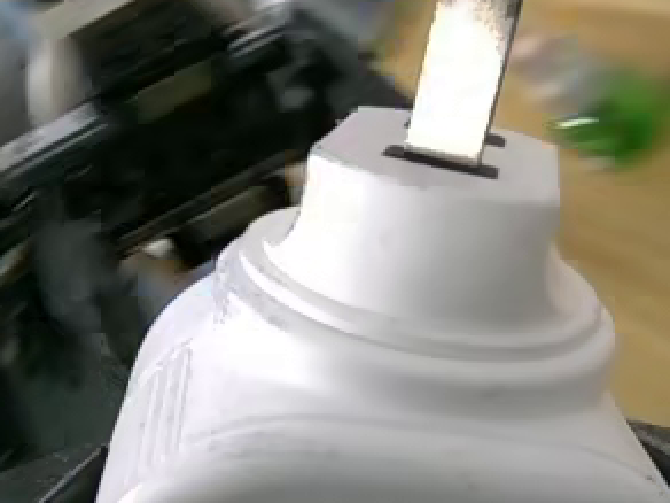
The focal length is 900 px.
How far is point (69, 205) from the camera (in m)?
0.203
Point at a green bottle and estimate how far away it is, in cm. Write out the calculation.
Pixel: (609, 111)
Endpoints: (564, 142), (605, 63)
Size in pixels = sqrt((605 - 564)^2 + (142 - 63)^2) = 89 px
Real size: about 3.7 cm
Distance from the camera = focal length * real size / size in pixels = 900 * 3.7 / 89 = 37.4 cm
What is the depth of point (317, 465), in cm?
6.8
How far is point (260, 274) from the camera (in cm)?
7.8
